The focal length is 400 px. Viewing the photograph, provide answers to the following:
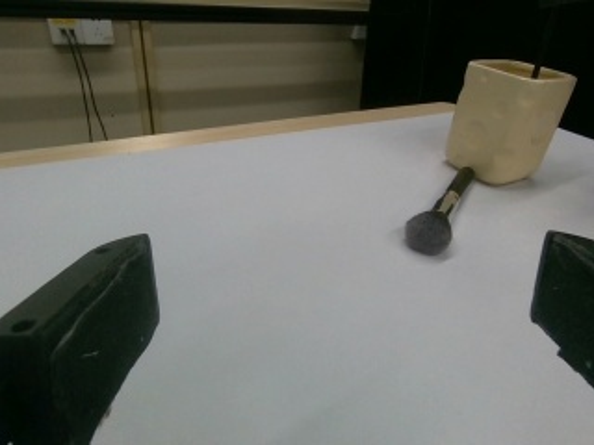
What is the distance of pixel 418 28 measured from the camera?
133.3cm

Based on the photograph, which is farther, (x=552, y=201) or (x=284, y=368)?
(x=552, y=201)

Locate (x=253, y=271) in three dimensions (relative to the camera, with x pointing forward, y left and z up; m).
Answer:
(0.269, 0.029, -0.033)

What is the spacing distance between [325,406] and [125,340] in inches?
5.47

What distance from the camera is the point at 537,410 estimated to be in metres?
0.195

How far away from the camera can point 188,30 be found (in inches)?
55.38

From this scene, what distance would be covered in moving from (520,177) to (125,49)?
1313mm

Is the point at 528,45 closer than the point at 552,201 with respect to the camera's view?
No

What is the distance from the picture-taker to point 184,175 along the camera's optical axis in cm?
37.9

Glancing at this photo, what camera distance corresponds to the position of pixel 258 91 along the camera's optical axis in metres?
1.662

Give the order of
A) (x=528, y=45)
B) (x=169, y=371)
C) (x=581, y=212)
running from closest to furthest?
1. (x=169, y=371)
2. (x=581, y=212)
3. (x=528, y=45)

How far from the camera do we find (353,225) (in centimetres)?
32.7

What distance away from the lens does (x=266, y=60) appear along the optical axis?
1.614 meters

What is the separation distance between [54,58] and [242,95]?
655mm

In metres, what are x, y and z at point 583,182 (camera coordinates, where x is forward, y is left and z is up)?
(0.438, -0.319, 0.044)

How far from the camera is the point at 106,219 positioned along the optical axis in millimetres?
308

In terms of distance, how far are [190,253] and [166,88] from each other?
4.401 feet

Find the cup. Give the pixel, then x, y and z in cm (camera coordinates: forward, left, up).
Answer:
[511,119], at (37.0, -20.0, 9.6)
